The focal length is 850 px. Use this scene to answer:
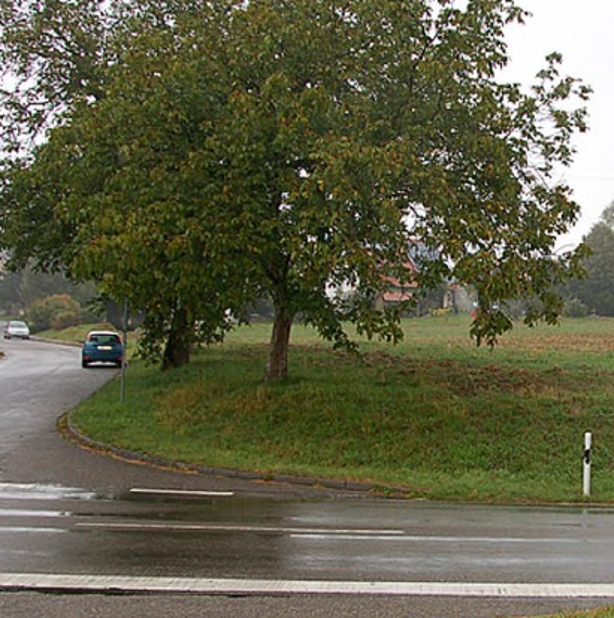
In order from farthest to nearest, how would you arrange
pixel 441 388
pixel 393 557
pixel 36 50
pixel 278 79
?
pixel 36 50, pixel 441 388, pixel 278 79, pixel 393 557

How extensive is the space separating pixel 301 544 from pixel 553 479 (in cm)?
686

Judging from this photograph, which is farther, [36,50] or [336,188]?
[36,50]

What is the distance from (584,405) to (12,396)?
650 inches

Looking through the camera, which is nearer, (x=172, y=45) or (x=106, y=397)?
(x=172, y=45)

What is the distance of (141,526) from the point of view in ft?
33.4

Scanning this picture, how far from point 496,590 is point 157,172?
11.4m

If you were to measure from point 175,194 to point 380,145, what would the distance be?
160 inches

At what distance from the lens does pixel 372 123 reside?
16.2 m

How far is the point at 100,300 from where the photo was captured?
23.6 m

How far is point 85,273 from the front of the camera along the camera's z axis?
1749 centimetres

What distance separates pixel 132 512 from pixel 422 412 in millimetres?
7911

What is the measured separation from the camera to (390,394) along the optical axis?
18.9 metres

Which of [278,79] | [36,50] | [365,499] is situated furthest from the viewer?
[36,50]

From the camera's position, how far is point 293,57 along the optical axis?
1696 cm

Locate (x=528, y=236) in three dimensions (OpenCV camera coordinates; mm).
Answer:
(4252, -1395, 16212)

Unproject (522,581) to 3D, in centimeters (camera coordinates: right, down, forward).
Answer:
(195, 247, 777)

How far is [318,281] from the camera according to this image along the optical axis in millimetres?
15900

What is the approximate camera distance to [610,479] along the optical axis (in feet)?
48.1

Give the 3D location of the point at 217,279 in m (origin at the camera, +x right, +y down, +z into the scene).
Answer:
(-1.78, -0.59, 17.05)

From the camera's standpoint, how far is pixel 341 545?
30.3ft

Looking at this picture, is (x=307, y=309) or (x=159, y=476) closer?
(x=159, y=476)

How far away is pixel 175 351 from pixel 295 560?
19.0 m
